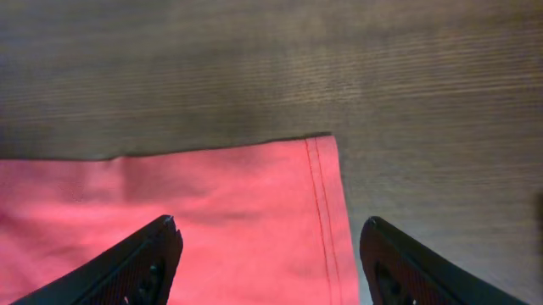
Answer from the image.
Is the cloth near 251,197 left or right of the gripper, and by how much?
1.2cm to the left
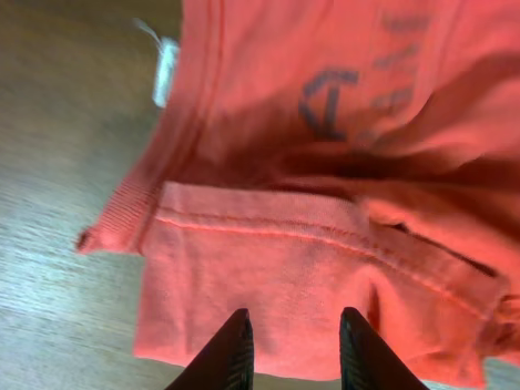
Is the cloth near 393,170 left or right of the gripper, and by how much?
4.9cm to the right
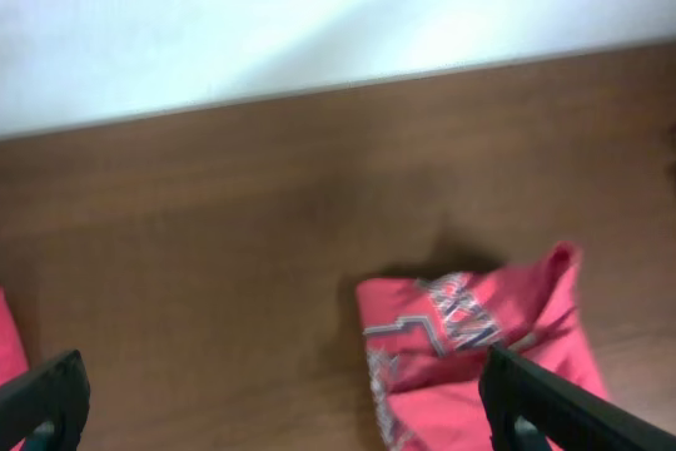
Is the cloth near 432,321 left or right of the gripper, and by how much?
14.1cm to the right
